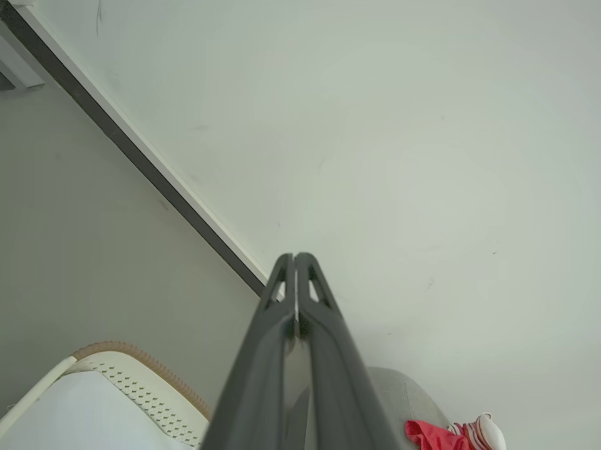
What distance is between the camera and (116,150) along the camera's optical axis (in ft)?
2.23

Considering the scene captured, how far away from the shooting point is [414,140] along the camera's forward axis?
62.0cm

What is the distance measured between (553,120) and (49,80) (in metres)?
0.99

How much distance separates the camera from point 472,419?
1.07 metres

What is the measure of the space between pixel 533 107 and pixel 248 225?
0.63 m

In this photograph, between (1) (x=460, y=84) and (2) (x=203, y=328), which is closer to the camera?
(1) (x=460, y=84)

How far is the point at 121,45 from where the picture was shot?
22.94 inches

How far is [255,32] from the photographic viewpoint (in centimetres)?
55.2

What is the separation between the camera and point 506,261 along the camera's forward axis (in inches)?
28.96

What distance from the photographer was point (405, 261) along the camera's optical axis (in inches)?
30.24

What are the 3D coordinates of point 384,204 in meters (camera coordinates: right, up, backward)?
(0.189, 0.047, -0.696)

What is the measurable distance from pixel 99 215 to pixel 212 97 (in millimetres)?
324

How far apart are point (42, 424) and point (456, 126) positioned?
78.1 centimetres

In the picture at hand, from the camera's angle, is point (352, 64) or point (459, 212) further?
point (459, 212)

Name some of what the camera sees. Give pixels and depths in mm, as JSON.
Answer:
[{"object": "basket", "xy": [138, 384], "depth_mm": 387}]

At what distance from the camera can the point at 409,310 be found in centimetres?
85.2

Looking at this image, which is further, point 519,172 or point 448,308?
point 448,308

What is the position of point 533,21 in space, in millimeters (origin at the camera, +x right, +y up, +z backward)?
(377, 331, -499)
